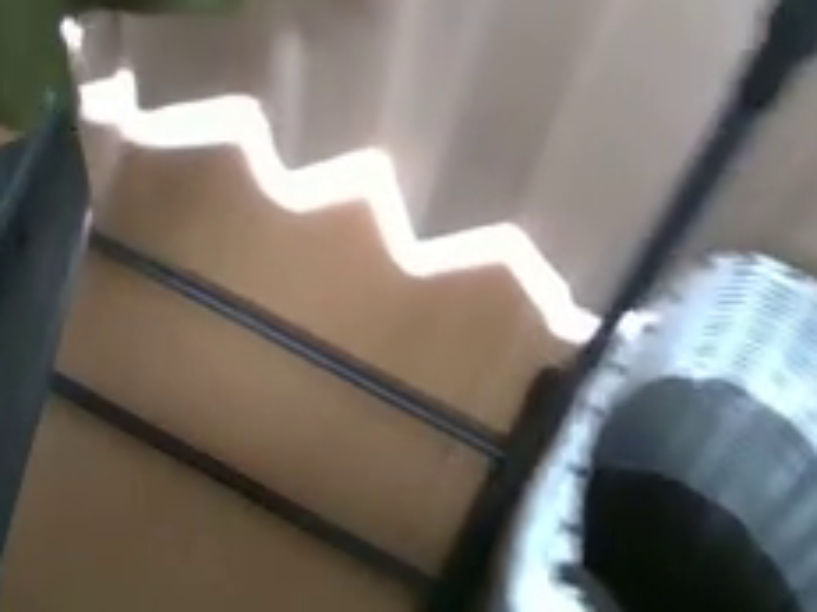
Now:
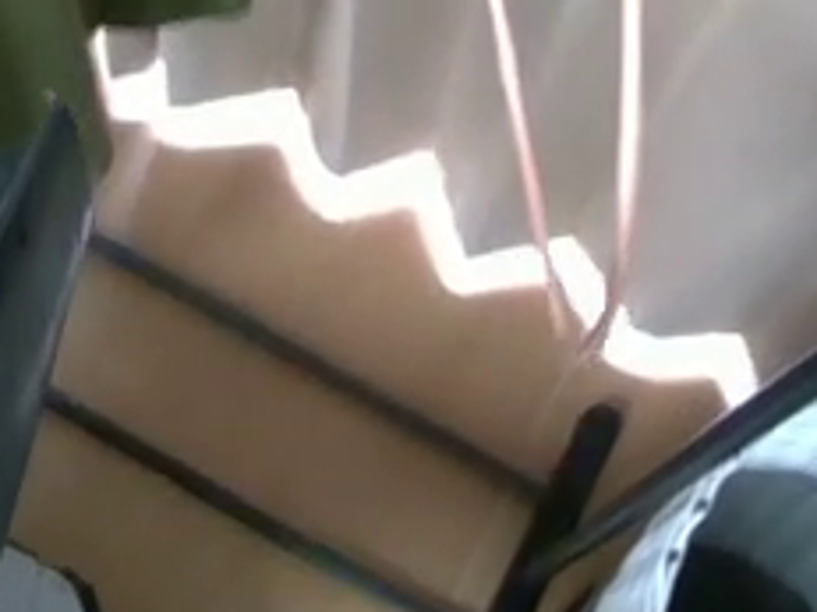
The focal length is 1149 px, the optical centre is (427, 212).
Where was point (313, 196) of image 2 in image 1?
[273, 188]
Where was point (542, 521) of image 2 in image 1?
[497, 474]
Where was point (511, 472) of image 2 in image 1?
[467, 429]
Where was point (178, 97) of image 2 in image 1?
[145, 101]
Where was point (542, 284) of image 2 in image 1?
[489, 264]
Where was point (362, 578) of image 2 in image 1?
[328, 532]
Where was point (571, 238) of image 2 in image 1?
[512, 224]
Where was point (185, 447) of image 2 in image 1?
[157, 415]
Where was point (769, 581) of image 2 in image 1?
[708, 502]
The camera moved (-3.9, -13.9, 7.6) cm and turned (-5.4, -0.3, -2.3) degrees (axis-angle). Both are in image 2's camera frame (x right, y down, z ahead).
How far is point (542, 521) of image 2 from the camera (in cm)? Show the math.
Match in image 1: (497, 474)
Lens distortion: small
With the camera's turn undone = (497, 474) rotated by (5.4, 0.3, 2.3) degrees = (494, 365)
Disparity in y = 365 - 521 = -156 px
Pixels from centre = 365 - 212 = 153 px
Depth = (focal length · move down - pixels from centre · move ahead) / disparity = (1149 · (-13.9) - 153 · 7.6) / (-156) = (-15971.1 - 1162.8) / (-156) = -17133.9 / (-156) = 109.8 cm
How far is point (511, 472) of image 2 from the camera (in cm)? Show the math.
Match in image 1: (467, 429)
Lens distortion: small
With the camera's turn undone = (467, 429) rotated by (5.4, 0.3, 2.3) degrees = (466, 320)
Disparity in y = 320 - 472 = -152 px
Pixels from centre = 320 - 212 = 108 px
Depth = (focal length · move down - pixels from centre · move ahead) / disparity = (1149 · (-13.9) - 108 · 7.6) / (-152) = (-15971.1 - 820.8) / (-152) = -16791.9 / (-152) = 110.5 cm
